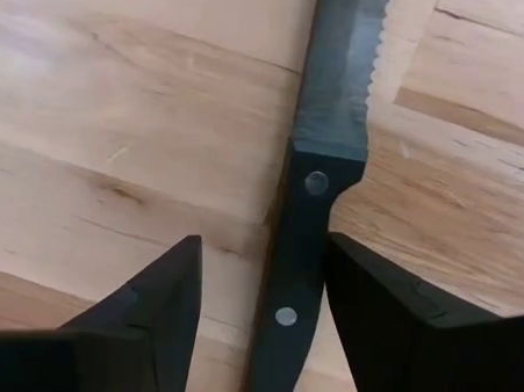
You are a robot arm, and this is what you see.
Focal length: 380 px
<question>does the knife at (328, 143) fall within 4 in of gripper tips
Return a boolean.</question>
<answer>true</answer>
